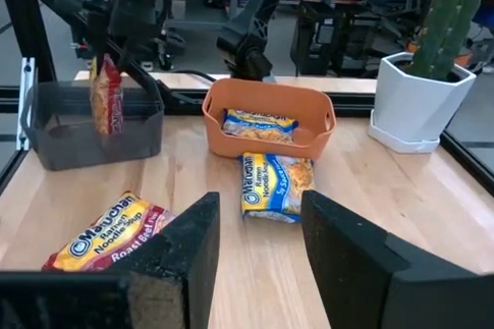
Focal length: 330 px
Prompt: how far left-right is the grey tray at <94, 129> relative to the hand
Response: 0.199 meters to the left

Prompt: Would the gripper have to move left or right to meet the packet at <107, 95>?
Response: left

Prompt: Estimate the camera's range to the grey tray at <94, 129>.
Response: roughly 0.461 meters

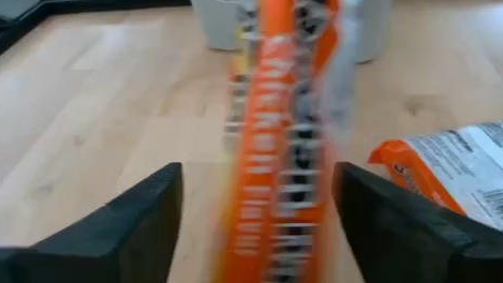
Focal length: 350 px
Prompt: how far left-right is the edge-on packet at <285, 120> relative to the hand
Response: 0.004 meters to the right

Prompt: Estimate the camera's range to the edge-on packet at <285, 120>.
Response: roughly 0.086 meters

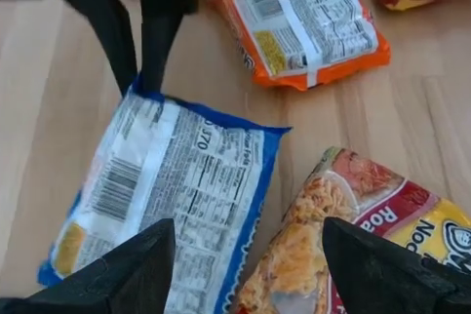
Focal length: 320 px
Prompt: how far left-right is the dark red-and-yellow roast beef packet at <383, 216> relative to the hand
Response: 0.081 meters to the right

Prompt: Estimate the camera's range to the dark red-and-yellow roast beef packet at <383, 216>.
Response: roughly 0.177 meters

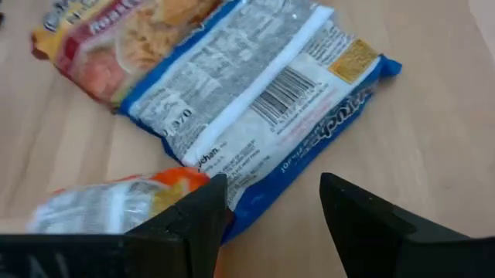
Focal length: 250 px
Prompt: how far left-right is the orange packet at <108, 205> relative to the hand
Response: 0.078 meters to the left

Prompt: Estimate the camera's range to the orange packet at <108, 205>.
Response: roughly 0.120 meters

